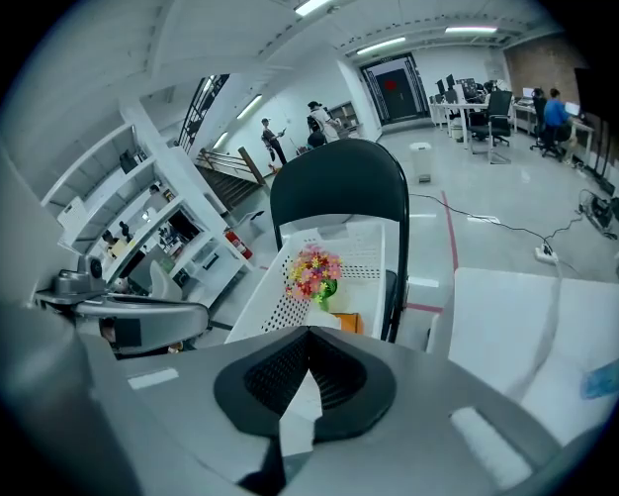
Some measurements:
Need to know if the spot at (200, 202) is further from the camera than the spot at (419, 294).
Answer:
Yep.
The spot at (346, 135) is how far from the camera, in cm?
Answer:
294 cm.
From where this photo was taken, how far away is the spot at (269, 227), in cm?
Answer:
215 cm.
